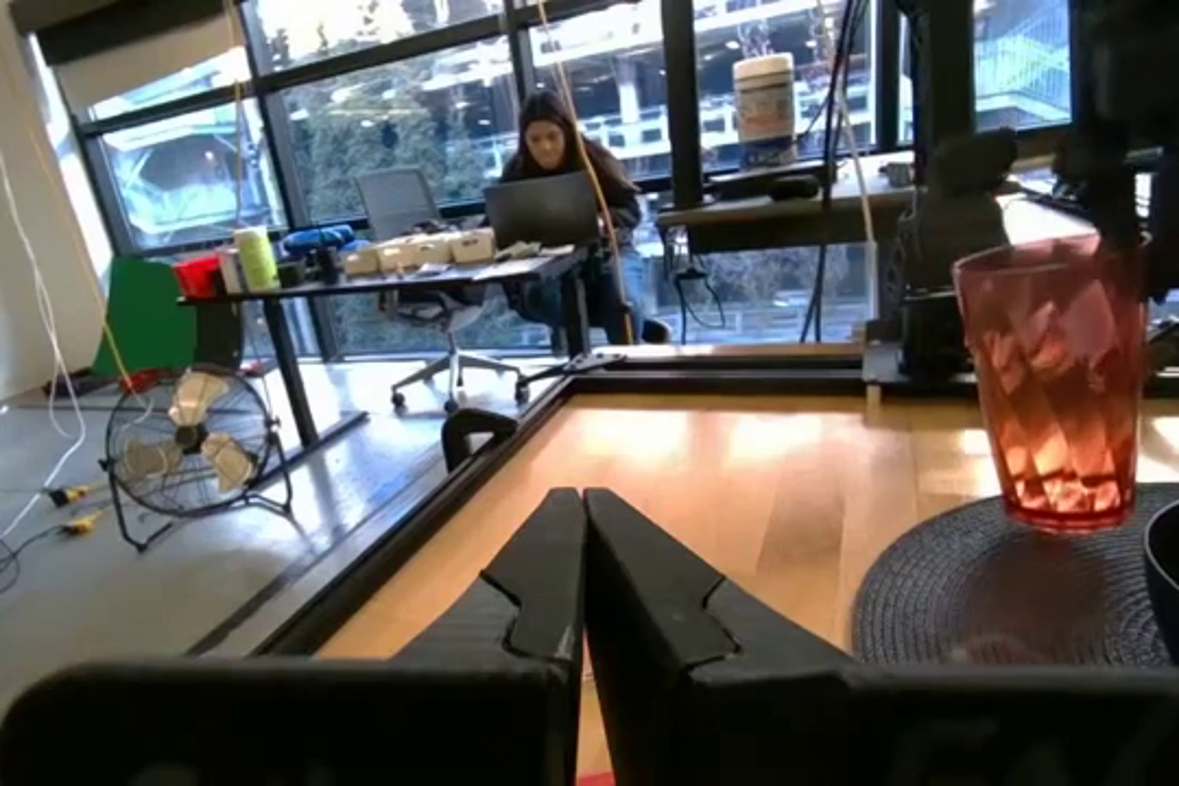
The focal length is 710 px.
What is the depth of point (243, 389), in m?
2.772
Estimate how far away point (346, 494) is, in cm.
260.0
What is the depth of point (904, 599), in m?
0.401
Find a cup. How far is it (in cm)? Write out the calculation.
Position in the image: (1051, 306)
Edges: (1039, 242), (1097, 529)
Apparent size = sqrt((1097 - 1039)^2 + (529 - 242)^2) = 293 px
Real size: about 17.2 cm
Distance = focal length * real size / apparent size = 710 * 17.2 / 293 = 41.7 cm
